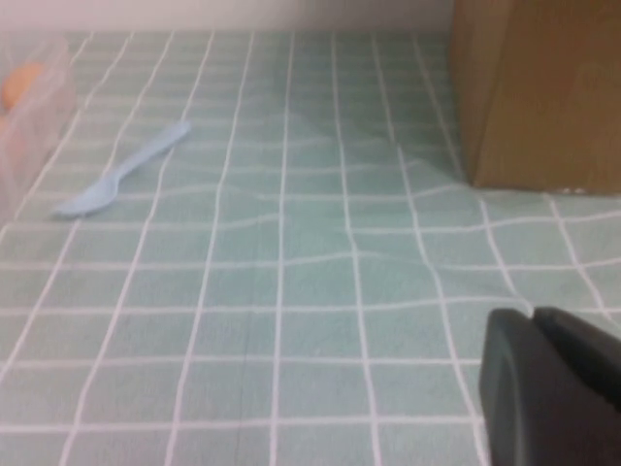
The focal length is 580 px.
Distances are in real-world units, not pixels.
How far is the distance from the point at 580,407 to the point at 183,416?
237 mm

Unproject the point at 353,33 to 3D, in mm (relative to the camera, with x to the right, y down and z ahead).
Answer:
(60, -243, 693)

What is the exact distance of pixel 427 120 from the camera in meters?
0.528

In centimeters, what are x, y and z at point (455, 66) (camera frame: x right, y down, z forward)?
(14.3, -16.2, 55.2)

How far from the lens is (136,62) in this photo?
629mm

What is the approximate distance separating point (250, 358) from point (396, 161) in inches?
9.00

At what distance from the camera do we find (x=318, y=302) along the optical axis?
13.53 inches

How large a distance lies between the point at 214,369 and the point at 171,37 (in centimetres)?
49.9

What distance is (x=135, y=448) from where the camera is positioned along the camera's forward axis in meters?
0.272

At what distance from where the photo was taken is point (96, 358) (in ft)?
1.031

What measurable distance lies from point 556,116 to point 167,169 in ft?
0.933

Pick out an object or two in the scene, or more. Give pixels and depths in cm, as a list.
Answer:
- brown box (539, 87): 38.1 cm

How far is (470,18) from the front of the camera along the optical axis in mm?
494

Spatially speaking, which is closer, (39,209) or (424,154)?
(39,209)

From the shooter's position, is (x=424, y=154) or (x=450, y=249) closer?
(x=450, y=249)

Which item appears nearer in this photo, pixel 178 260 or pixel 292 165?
pixel 178 260

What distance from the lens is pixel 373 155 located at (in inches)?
18.86

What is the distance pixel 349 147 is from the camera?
490 millimetres
